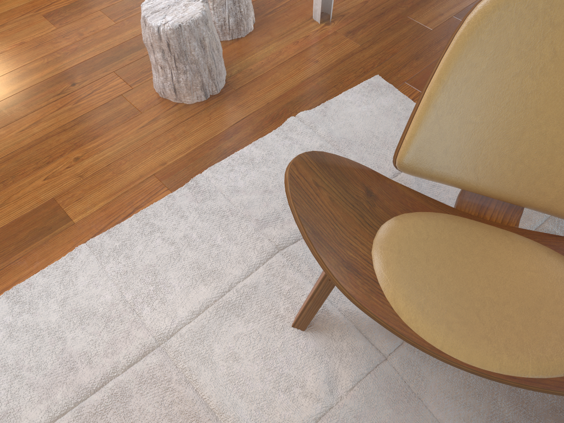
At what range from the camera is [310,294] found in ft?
4.08

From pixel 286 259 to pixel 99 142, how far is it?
2.76 ft

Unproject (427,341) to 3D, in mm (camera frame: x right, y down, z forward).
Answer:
(289, 259, 974)

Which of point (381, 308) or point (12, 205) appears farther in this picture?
point (12, 205)

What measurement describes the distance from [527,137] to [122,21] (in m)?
1.82

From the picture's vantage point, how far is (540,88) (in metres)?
1.15

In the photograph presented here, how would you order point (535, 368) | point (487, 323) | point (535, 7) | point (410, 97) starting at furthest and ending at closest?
point (410, 97) > point (535, 7) > point (487, 323) > point (535, 368)

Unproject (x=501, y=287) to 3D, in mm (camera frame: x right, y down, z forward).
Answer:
(486, 168, 1082)

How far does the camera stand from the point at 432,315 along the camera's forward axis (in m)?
1.00

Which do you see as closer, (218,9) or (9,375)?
(9,375)

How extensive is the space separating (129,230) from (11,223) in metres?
0.38

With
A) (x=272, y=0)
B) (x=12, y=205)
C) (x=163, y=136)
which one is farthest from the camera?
(x=272, y=0)

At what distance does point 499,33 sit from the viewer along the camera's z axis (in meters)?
1.12

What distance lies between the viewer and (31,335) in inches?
53.0

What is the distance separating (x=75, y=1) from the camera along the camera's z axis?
7.62 ft

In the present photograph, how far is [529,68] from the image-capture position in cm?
114

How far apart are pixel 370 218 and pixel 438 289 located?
8.5 inches

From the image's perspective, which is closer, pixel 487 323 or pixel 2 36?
pixel 487 323

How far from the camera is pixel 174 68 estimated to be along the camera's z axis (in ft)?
5.88

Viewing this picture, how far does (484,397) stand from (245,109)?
127cm

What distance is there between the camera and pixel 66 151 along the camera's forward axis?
5.76 feet

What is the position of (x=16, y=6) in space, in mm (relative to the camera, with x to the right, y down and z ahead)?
(-1248, -963, 2293)

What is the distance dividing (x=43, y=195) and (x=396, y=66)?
57.4 inches
